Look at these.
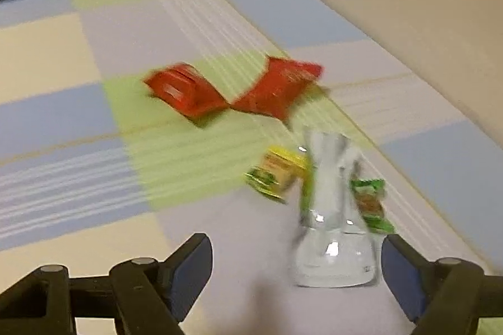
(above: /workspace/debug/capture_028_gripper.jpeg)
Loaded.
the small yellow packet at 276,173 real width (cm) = 2.7
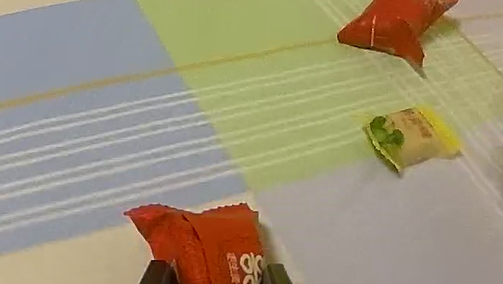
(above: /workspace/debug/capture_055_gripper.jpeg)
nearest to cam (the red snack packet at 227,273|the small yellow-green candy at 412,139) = red snack packet
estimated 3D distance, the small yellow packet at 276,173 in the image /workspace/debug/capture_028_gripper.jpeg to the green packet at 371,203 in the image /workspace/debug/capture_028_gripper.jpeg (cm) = 6.4
